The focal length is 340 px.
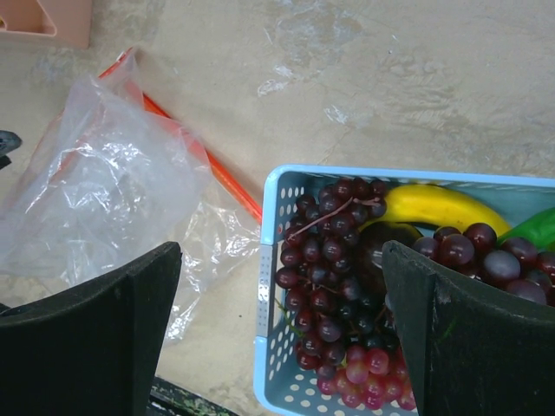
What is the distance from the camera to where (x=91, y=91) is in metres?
0.395

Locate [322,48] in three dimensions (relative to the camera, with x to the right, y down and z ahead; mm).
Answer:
(37, -158, 326)

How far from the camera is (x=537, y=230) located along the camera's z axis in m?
0.211

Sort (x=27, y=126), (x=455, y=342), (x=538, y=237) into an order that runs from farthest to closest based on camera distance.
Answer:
(x=27, y=126) > (x=538, y=237) > (x=455, y=342)

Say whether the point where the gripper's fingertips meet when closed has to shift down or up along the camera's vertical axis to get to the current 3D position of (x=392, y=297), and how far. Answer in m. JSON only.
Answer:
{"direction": "down", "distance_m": 0.019}

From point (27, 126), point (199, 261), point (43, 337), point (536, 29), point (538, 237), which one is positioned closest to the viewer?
point (43, 337)

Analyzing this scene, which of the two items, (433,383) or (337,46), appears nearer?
(433,383)

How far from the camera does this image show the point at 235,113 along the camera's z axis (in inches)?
14.25

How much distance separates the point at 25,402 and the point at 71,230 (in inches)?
16.84

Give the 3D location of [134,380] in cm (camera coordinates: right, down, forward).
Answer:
(-4.6, 5.2, 10.4)

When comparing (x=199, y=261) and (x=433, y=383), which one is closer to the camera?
(x=433, y=383)

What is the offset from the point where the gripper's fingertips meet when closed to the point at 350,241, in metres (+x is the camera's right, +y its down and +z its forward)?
(0.054, 0.007, 0.118)

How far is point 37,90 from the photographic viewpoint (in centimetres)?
45.4

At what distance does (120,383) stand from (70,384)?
0.080ft

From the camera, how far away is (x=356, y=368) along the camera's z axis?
0.272 meters

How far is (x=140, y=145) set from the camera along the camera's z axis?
0.399 meters

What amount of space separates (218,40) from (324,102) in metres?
0.137

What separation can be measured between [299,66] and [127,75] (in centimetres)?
21.2

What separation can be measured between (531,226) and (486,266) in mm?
43

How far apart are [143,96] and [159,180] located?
10.0 centimetres

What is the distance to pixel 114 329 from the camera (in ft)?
0.301

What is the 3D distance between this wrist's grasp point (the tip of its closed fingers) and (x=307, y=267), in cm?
13.2

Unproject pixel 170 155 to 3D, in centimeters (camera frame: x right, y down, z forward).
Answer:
(-13.0, -6.6, 39.3)

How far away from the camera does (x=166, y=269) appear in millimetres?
131

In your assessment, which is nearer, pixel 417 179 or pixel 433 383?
pixel 433 383

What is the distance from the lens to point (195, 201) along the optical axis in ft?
1.272

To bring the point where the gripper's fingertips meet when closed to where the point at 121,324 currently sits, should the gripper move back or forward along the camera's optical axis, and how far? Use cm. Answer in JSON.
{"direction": "back", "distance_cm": 5.4}
